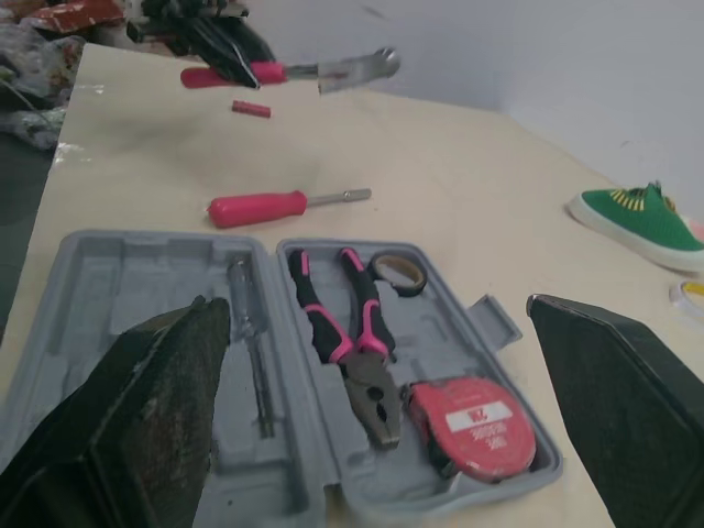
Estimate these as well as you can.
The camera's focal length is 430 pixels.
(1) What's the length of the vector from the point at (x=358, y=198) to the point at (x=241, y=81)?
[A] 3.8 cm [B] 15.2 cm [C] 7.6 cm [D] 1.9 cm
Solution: B
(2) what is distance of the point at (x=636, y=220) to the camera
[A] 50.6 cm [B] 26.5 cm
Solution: A
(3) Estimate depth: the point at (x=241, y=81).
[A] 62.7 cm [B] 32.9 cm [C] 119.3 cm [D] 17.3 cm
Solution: B
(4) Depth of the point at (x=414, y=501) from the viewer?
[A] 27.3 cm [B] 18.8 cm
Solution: B
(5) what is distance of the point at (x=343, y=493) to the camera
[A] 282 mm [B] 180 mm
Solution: B
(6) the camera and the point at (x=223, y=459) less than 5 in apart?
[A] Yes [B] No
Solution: B
